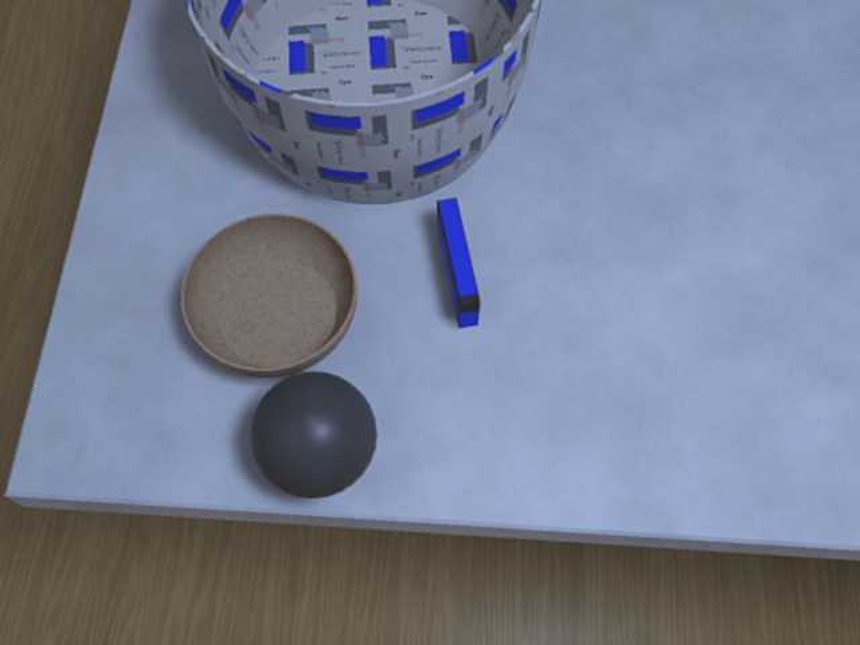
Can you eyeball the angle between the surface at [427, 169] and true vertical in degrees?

9

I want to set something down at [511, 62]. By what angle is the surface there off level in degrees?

89

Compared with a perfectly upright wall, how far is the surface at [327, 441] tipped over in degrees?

60

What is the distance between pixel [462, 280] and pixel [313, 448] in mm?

134

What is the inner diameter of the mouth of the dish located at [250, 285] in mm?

96

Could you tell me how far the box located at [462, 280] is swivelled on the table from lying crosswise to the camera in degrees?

80

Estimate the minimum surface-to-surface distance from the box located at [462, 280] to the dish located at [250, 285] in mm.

54

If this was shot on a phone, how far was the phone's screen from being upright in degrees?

66

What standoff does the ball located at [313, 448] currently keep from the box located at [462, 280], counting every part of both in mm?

75

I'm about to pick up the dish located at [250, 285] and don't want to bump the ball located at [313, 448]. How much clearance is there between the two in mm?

7

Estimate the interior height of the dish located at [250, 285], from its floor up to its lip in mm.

31

